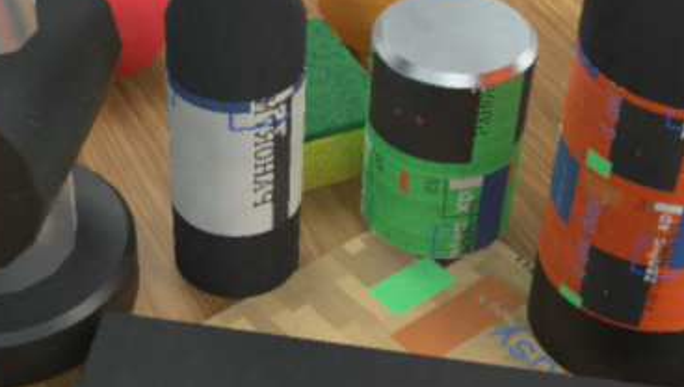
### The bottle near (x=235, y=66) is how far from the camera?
roughly 0.570 meters

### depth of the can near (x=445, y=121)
roughly 0.625 meters

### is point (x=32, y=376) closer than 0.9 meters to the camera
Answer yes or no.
yes

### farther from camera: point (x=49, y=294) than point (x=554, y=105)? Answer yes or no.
no

